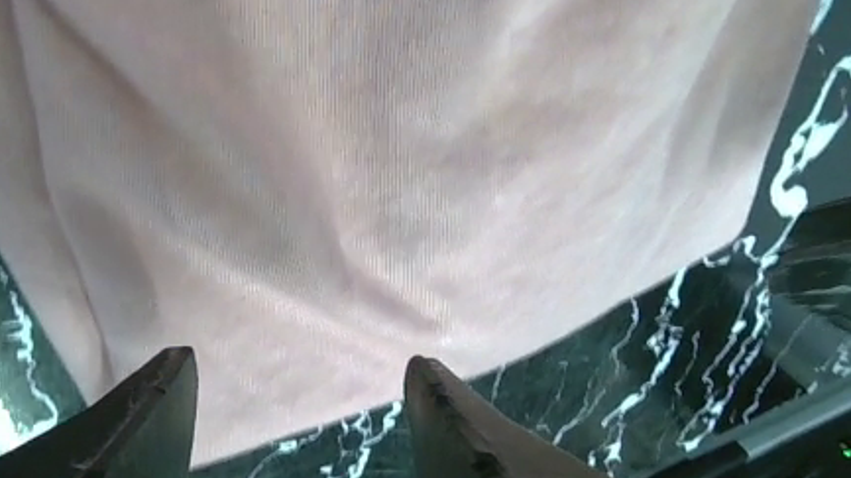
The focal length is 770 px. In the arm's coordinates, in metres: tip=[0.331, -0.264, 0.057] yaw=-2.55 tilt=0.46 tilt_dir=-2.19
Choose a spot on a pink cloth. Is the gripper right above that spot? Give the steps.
Pink cloth: at (315, 91)
Spot straight below the gripper: (261, 308)
Offset right in the image ≈ 0.014 m
Offset up in the image ≈ 0.046 m
Image right, in the arm's axes = (cos(yaw), sin(yaw)) = (cos(-2.55), sin(-2.55)) = (-0.830, -0.558)
Image up, in the arm's axes = (-sin(yaw), cos(yaw)) = (0.558, -0.830)
Move = offset right × image right + offset up × image up = 0.014 × (-0.830, -0.558) + 0.046 × (0.558, -0.830) = (0.014, -0.046) m
New position = tip + move = (0.331, -0.264) + (0.014, -0.046) = (0.345, -0.310) m
Distance to move = √(0.014² + (-0.046)²) = 0.048 m
Lined up (within 0.02 m)? 0.048 ≥ 0.02, so no
